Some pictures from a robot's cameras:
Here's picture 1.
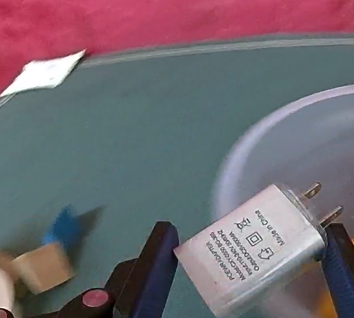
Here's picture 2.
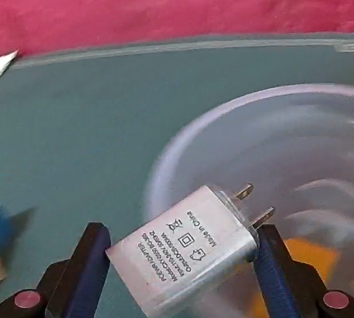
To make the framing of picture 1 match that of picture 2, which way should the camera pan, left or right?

right

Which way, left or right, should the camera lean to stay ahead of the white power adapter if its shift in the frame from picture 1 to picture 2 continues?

left

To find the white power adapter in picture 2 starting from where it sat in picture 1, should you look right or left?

left

